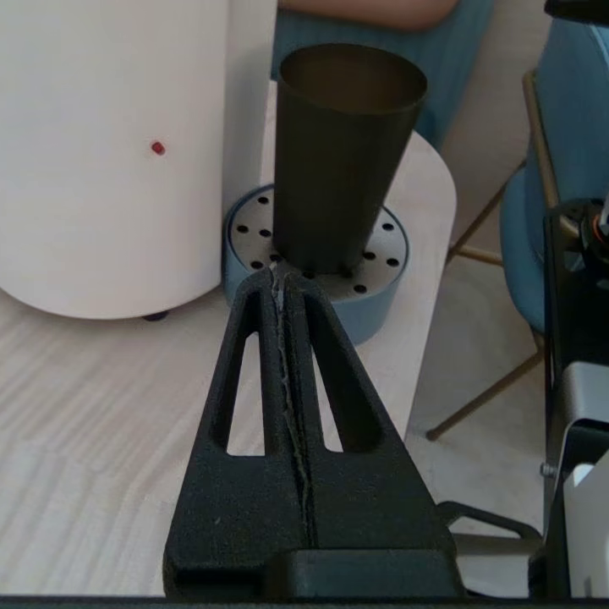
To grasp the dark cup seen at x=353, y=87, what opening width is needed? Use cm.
Approx. 6.3 cm
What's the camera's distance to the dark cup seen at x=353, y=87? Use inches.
Approx. 12.1 in
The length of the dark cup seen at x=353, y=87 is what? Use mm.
Approx. 126 mm
